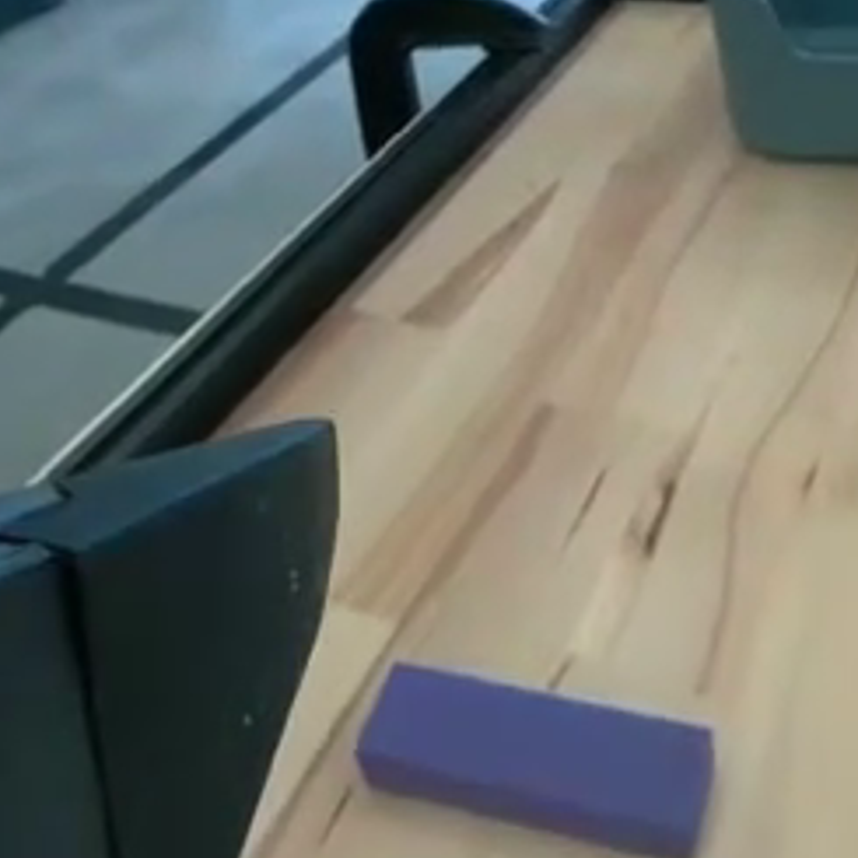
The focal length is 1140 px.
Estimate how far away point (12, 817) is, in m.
0.053
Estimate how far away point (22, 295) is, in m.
2.058
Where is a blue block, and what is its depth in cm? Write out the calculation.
Position in the image: (593, 772)
Edge pixels: (372, 717), (709, 800)
Size in the image = √((709 − 372)² + (800 − 717)²) = 347 px
Real size ≈ 7.6 cm
Distance = focal length × real size ÷ size in the image = 1140 × 7.6 ÷ 347 = 25.0 cm
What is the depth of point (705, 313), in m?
0.386
